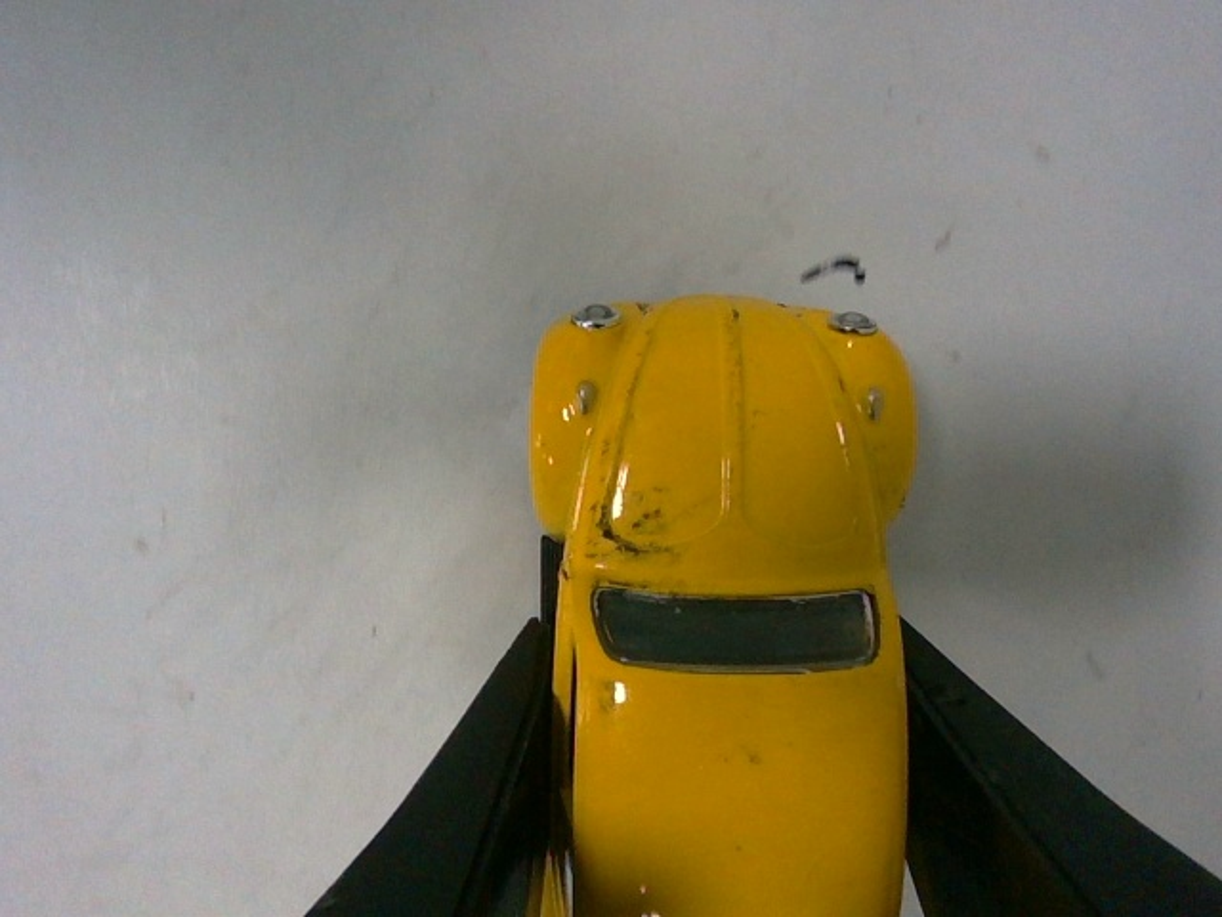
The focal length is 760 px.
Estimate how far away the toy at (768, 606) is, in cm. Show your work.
Physical span ≈ 3.5 cm
Opposite edges: (558, 606), (894, 606)
Span in pixels = 894 - 558 = 336 px
Depth = focal length · physical span / span in pixels = 760 · 3.5 / 336 = 7.9 cm
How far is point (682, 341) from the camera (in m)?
0.085
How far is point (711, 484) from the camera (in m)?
0.080
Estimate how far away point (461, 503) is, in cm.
10.9
